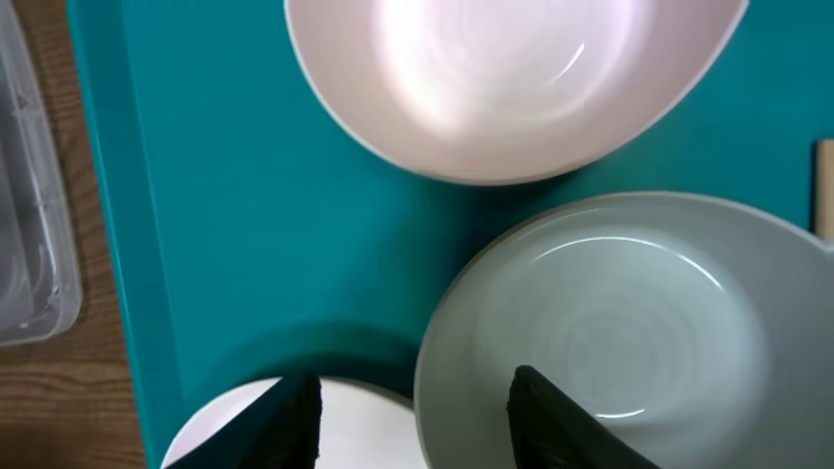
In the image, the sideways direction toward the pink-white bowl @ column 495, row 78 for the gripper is right.
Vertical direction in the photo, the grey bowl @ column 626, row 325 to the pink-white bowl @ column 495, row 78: up.
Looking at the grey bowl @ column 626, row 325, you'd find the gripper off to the left in this shot.
